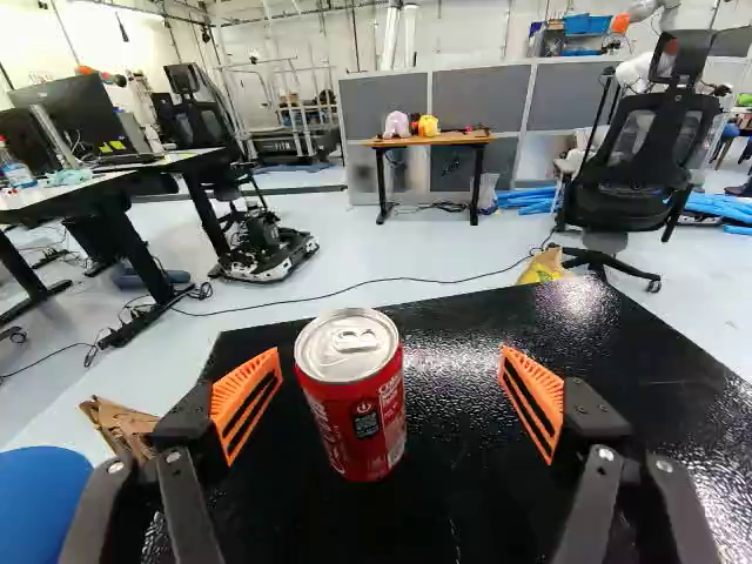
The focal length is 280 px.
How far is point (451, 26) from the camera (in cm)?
538.2
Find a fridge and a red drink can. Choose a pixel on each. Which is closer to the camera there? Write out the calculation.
Fridge: at (470, 471), depth ≈ 18.6 cm
Red drink can: at (355, 405), depth ≈ 14.0 cm
Compare the depths: 14.0 < 18.6
Closer: red drink can
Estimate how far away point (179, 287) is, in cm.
185.3
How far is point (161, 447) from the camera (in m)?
0.101
